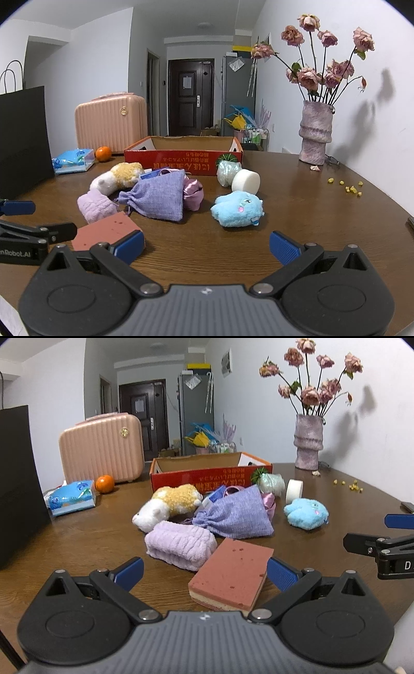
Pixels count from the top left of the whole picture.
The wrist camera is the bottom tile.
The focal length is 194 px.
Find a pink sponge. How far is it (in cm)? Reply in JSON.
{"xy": [231, 572], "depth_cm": 20.6}
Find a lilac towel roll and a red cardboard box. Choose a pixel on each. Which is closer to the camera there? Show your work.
Lilac towel roll: pixel (179, 545), depth ≈ 23.4 cm
Red cardboard box: pixel (207, 476), depth ≈ 47.7 cm
Compare the depths: 23.4 < 47.7
Closer: lilac towel roll
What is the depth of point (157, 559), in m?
0.277
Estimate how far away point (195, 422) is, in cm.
294.9
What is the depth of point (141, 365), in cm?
344.0
